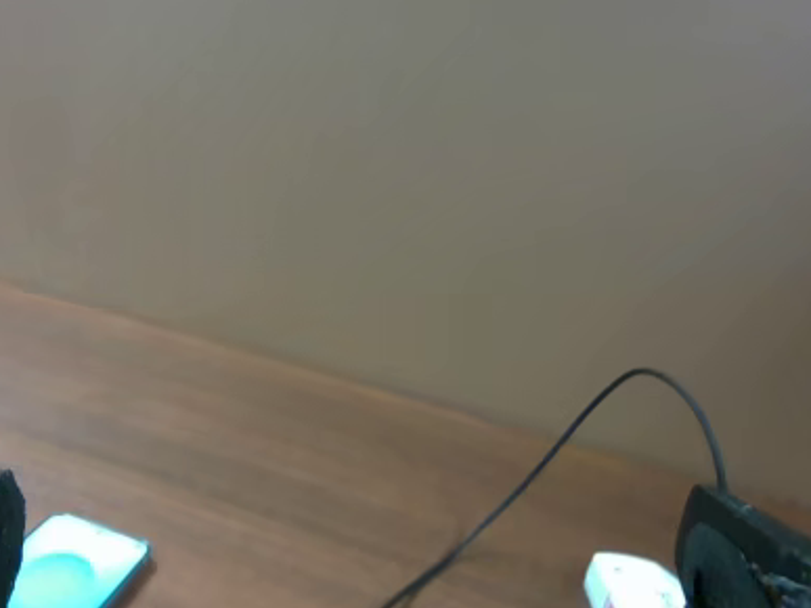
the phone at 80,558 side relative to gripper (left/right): Left
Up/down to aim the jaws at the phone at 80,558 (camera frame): Down
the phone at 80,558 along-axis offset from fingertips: 8.1 in
